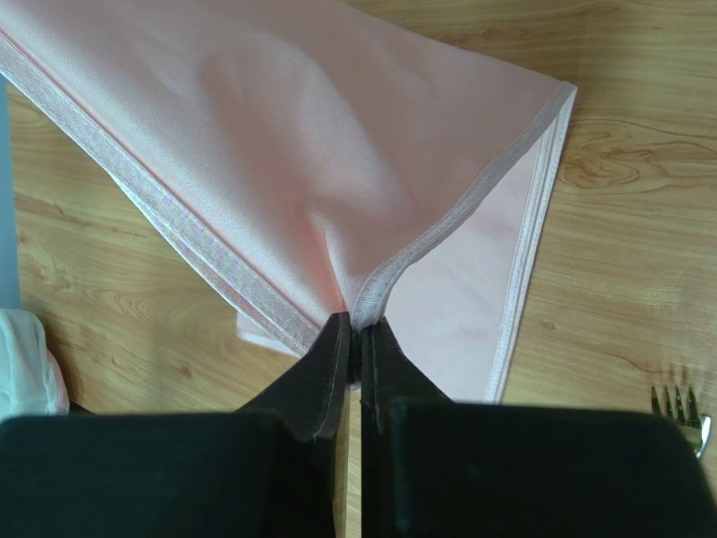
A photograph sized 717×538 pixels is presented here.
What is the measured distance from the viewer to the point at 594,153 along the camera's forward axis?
0.950 ft

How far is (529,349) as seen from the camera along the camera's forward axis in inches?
12.90

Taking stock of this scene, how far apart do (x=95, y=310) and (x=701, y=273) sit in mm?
606

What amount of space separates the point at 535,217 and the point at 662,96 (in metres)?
0.095

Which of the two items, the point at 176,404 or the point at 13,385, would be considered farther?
the point at 13,385

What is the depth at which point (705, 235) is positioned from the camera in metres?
0.268

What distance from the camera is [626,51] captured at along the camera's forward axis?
0.897 feet

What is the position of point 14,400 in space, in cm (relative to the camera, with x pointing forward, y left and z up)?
(57.8, 41.9, -16.0)

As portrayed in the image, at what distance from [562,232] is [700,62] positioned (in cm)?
11.4

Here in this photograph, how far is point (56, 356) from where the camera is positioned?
2.128ft

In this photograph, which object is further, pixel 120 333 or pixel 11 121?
pixel 11 121

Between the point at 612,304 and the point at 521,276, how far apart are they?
0.185 ft

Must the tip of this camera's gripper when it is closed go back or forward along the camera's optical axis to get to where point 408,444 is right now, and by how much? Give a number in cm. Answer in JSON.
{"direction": "back", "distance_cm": 11.6}

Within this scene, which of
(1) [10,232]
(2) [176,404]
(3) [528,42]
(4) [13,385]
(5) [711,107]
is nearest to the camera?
(5) [711,107]

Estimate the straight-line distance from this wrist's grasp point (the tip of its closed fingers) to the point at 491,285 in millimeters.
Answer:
197

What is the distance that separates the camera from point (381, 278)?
13.2 cm

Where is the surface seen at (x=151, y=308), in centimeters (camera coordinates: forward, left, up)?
(52.8, 22.8, -4.3)

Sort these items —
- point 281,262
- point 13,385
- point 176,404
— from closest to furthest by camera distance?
point 281,262 < point 176,404 < point 13,385

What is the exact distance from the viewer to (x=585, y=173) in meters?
0.294

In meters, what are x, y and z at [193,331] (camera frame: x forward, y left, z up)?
(0.499, 0.171, -0.065)

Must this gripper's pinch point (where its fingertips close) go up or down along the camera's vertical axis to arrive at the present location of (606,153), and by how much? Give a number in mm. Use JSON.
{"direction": "up", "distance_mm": 85}

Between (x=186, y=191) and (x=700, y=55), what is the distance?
0.275 metres

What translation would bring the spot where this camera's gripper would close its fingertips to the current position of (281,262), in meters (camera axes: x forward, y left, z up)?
(0.007, 0.023, 0.019)

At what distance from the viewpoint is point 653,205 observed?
0.913 feet

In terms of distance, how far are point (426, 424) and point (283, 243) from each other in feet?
0.423

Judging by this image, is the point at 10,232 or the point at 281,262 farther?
the point at 10,232

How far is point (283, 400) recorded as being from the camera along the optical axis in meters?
0.082
